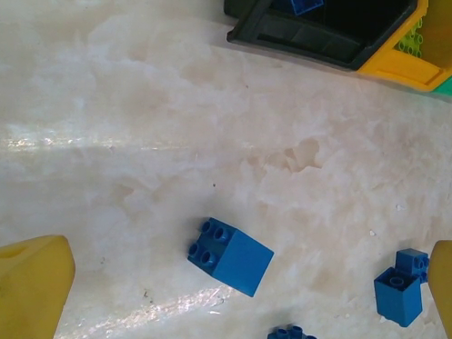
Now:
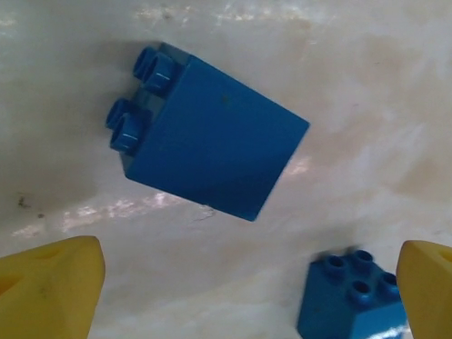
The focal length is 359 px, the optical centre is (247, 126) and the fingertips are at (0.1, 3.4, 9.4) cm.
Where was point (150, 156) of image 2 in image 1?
[220, 269]
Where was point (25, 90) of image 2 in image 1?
[159, 240]
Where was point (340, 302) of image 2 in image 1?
out of view
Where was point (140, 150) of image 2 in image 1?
[216, 267]
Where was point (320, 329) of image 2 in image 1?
out of view
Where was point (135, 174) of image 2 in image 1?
[214, 275]
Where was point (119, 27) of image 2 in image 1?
[195, 212]
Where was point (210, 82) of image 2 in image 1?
[241, 238]
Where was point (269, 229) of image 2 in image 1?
[248, 312]
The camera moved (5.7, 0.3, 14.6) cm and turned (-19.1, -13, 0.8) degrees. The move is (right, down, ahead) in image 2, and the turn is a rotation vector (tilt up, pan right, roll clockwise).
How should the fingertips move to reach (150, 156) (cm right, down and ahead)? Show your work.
Same point in image 1: (220, 269)
Lens distortion: small
Corrected for the turn = (220, 269) rotated by (19.1, 13, -0.8) degrees = (303, 142)
Parallax in x = 303 - 150 = 153 px
Pixels from centre = 303 - 247 = 56 px
Depth = (focal length × move right - pixels from centre × move ahead) / parallax = (359 × 5.7 - 56 × 14.6) / 153 = (2046.3 - 817.6) / 153 = 1228.7 / 153 = 8.0 cm
Right of the camera = (x - centre x) × depth / focal length = (150 - 247) × 8.0 / 359 = -2.2 cm
Down from the camera = (y - centre y) × depth / focal length = (156 - 126) × 8.0 / 359 = 0.7 cm
From the fingertips = (right, down, depth) - fingertips = (-2.2, 0.7, 8.0) - (0.1, 3.4, 9.4) = (-2.3, -2.7, -1.4) cm
Would closing now pinch that exact spot? no
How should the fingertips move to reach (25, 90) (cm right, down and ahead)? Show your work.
Same point in image 1: (159, 240)
Lens distortion: small
Corrected for the turn = (159, 240) rotated by (19.1, 13, -0.8) degrees = (246, 115)
Parallax in x = 246 - 25 = 221 px
Pixels from centre = 246 - 247 = -1 px
Depth = (focal length × move right - pixels from centre × move ahead) / parallax = (359 × 5.7 - (-1) × 14.6) / 221 = (2046.3 - (-14.6)) / 221 = 2060.9 / 221 = 9.3 cm
Right of the camera = (x - centre x) × depth / focal length = (25 - 247) × 9.3 / 359 = -5.8 cm
Down from the camera = (y - centre y) × depth / focal length = (90 - 126) × 9.3 / 359 = -0.9 cm
From the fingertips = (right, down, depth) - fingertips = (-5.8, -0.9, 9.3) - (0.1, 3.4, 9.4) = (-5.9, -4.3, -0.1) cm
Would closing now pinch that exact spot? no
